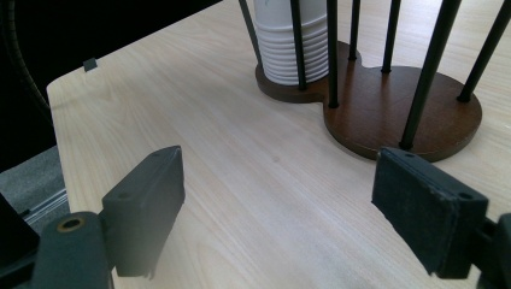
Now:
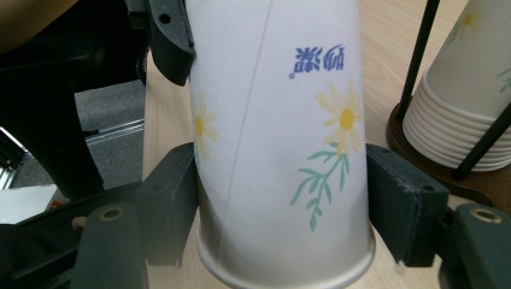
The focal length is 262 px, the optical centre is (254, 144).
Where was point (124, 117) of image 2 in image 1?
[56, 186]
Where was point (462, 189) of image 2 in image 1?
[308, 96]
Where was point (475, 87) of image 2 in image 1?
[275, 20]
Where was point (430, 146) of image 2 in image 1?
[278, 74]
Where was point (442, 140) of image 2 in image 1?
[281, 66]
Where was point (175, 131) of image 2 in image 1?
[87, 140]
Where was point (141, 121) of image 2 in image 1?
hidden
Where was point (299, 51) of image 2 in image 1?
out of view
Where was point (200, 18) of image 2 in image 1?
out of view
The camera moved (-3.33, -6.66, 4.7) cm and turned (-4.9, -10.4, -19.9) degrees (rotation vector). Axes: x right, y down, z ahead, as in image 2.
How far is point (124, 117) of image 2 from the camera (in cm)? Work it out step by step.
Match in image 1: (56, 186)
Lens distortion: small
Without the rotation = (56, 186) rotated by (4.9, 10.4, 19.9) degrees = (123, 106)
Disparity in y = 106 - 117 = -11 px
Pixels from centre = 106 - 144 = -38 px
Depth = (focal length * move down - pixels from centre * move ahead) / disparity = (262 * (-6.66) - (-38) * 4.7) / (-11) = (-1744.92 - (-178.6)) / (-11) = -1566.32 / (-11) = 142.4 cm
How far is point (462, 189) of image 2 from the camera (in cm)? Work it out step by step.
Match in image 1: (308, 96)
Lens distortion: small
Without the rotation = (308, 96) rotated by (4.9, 10.4, 19.9) degrees = (379, 101)
Disparity in y = 101 - 189 = -88 px
Pixels from centre = 101 - 144 = -43 px
Depth = (focal length * move down - pixels from centre * move ahead) / disparity = (262 * (-6.66) - (-43) * 4.7) / (-88) = (-1744.92 - (-202.1)) / (-88) = -1542.82 / (-88) = 17.5 cm
